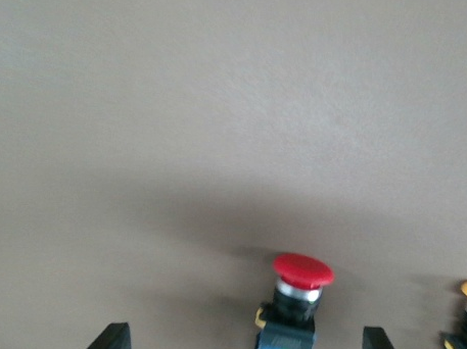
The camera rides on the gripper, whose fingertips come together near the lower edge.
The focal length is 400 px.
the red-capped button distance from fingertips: 88mm
